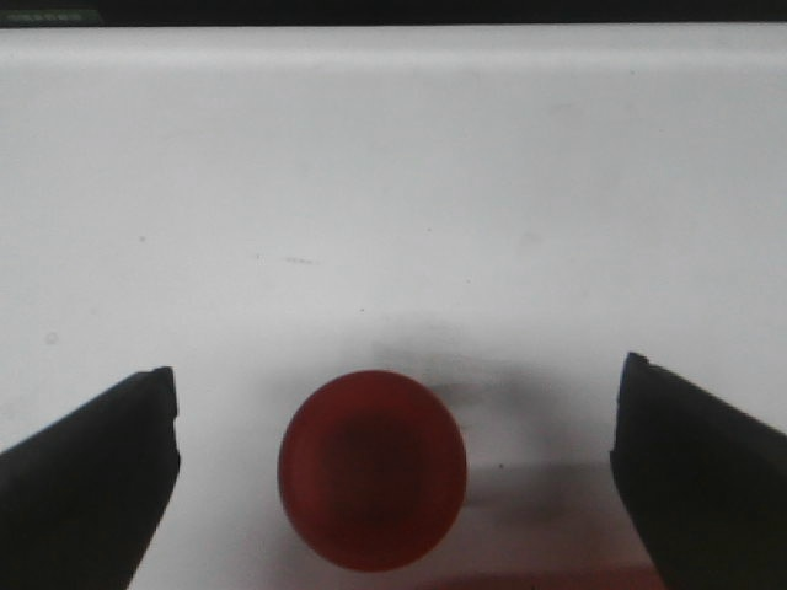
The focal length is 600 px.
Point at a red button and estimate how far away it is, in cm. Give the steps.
Pixel: (373, 466)
Endpoints: (279, 471), (465, 471)
Size in the image = 465 - 279 = 186 px
Real size ≈ 3.8 cm
Depth = focal length * real size / size in the image = 600 * 3.8 / 186 = 12.3 cm
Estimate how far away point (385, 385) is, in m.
0.127
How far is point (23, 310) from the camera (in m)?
0.204
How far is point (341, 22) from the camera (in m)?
0.238
